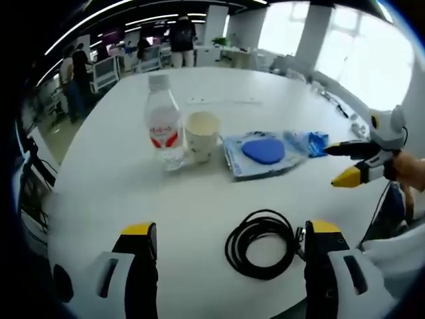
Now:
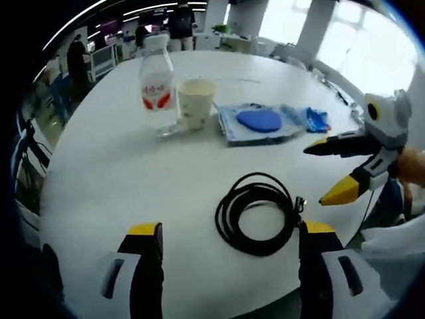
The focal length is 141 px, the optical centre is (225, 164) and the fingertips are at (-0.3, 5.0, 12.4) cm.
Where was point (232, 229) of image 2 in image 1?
[240, 259]
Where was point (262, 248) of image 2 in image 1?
[266, 273]
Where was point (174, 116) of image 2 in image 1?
[182, 151]
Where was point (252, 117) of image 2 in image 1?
[256, 149]
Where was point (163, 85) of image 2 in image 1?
[170, 126]
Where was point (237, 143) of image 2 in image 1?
[243, 178]
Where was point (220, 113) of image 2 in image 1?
[226, 147]
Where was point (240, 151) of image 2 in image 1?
[246, 185]
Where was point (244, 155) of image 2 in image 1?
[250, 188]
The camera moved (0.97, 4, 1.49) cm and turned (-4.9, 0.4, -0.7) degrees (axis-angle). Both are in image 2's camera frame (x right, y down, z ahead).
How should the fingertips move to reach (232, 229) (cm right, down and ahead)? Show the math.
Match in image 1: (240, 259)
Lens distortion: too large to triangulate
Depth ≈ 16.7 cm
Right of the camera ≈ 0.8 cm
Down from the camera ≈ 8.3 cm
From the fingertips = (right, down, depth) − fingertips = (0.8, 8.3, 16.7) − (-0.3, 5.0, 12.4) = (1.1, 3.3, 4.3) cm
Would the fingertips close on that exact spot? no
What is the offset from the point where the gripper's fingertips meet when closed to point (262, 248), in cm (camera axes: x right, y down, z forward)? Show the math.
Match in image 1: (266, 273)
Lens distortion: too large to triangulate
Depth ≈ 15.4 cm
Right of the camera ≈ 4.7 cm
Down from the camera ≈ 10.7 cm
From the fingertips = (right, down, depth) − fingertips = (4.7, 10.7, 15.4) − (-0.3, 5.0, 12.4) = (5.0, 5.7, 3.0) cm
Would the fingertips close on that exact spot? no
